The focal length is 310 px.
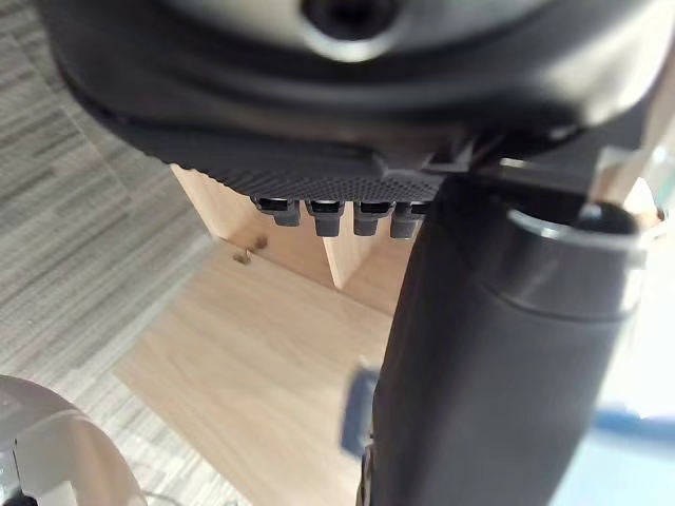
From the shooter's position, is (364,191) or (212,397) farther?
(212,397)

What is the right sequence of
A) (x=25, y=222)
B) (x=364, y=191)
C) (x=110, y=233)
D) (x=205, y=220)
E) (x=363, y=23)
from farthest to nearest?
(x=205, y=220) > (x=110, y=233) > (x=25, y=222) > (x=364, y=191) > (x=363, y=23)

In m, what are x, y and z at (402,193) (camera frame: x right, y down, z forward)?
(0.013, -0.018, 0.078)

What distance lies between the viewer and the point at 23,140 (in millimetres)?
551

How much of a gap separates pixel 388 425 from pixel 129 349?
942mm

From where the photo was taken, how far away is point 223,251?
0.891m

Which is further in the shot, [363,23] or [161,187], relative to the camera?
[161,187]

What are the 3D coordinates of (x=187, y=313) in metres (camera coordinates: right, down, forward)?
(-0.422, 0.119, 0.813)

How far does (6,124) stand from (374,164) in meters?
0.784

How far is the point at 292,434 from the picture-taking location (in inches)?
24.17

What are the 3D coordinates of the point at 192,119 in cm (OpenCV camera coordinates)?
(-2.8, -2.7, 5.7)

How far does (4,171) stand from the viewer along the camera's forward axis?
541 millimetres

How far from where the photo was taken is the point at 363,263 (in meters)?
0.779

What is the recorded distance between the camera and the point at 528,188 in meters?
0.054

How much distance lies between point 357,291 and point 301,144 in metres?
0.681

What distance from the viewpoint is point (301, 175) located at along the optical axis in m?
0.070

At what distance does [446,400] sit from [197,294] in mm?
888

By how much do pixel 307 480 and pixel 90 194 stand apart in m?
0.727

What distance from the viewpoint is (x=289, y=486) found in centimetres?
57.1

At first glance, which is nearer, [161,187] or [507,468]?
[507,468]

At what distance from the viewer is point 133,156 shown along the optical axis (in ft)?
2.340

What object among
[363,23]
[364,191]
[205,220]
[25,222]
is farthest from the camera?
[205,220]

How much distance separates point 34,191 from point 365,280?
0.676 metres
